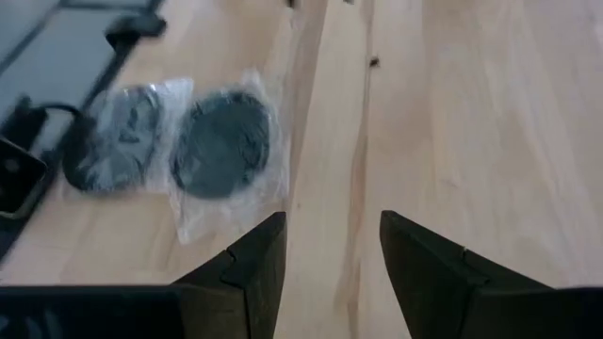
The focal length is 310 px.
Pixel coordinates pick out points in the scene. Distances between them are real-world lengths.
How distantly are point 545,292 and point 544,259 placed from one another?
17.2cm

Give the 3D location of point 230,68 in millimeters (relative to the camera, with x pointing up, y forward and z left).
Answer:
(94, 275, 68)

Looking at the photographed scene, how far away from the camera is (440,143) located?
0.718 feet

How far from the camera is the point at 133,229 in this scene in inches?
8.05

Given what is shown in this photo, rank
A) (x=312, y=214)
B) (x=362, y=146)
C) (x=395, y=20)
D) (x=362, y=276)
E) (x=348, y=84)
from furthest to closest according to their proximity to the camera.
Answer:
(x=395, y=20)
(x=348, y=84)
(x=362, y=146)
(x=312, y=214)
(x=362, y=276)

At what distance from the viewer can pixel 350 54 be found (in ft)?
0.90

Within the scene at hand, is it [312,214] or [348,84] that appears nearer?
[312,214]

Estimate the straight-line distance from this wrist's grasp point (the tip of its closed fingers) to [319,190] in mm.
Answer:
99

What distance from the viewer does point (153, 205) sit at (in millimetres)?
212

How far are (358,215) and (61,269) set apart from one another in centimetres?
19.4

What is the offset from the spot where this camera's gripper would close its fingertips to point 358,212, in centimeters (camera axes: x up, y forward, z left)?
(-0.8, 8.9, -2.4)

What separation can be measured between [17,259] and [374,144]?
0.26 m

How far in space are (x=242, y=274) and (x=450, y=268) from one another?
0.143 feet

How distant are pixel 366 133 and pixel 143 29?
0.25m

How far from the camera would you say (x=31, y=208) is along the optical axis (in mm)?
214

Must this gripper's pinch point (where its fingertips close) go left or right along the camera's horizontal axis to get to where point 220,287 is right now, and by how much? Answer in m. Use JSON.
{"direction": "left", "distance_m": 0.026}

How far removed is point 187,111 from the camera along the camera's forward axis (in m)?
0.24

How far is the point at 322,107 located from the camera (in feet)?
0.80

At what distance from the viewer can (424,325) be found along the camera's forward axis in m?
0.08

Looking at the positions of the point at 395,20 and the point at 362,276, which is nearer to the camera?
the point at 362,276

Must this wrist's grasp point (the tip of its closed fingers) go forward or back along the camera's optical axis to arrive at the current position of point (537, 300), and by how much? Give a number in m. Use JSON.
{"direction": "back", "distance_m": 0.066}

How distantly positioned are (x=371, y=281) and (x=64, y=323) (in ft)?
0.53

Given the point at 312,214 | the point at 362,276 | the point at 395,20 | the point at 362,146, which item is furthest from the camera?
the point at 395,20

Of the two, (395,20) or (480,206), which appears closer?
(480,206)

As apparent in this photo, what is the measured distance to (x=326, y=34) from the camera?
0.29m

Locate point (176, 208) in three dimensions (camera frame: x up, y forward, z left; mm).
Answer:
(-25, 209, 88)

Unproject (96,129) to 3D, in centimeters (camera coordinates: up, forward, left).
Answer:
(3.3, 23.6, 16.2)
